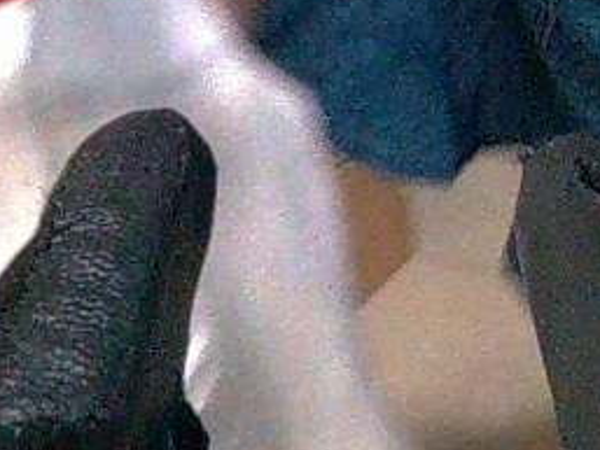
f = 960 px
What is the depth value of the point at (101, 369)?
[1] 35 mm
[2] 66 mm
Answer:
[2]
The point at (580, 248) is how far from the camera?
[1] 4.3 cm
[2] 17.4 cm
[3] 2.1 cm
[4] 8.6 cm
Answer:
[4]
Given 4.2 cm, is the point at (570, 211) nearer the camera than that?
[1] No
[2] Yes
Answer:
[1]
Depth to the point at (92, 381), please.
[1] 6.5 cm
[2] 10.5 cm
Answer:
[1]
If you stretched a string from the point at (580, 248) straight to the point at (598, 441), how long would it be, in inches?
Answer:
0.6 in
